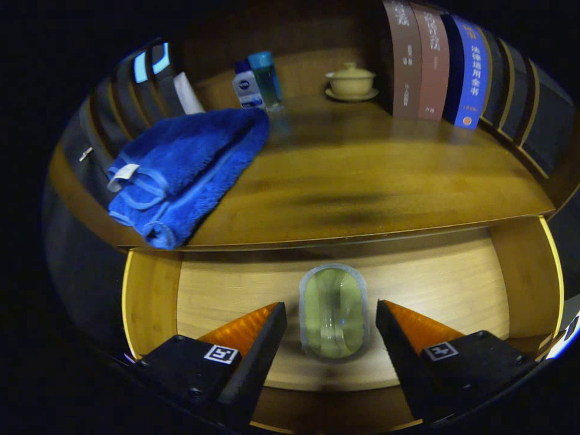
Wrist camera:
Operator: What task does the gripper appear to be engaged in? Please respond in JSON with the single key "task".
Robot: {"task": "picking up or placing a green-looking container in the open drawer"}
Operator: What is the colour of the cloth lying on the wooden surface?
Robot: The cloth is blue.
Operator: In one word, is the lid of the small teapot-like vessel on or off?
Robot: On
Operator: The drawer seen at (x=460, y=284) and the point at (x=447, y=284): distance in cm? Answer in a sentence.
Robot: The distance is about 1.9 centimetres.
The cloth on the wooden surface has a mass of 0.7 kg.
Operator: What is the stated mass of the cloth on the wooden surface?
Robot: It is 0.7 kg.
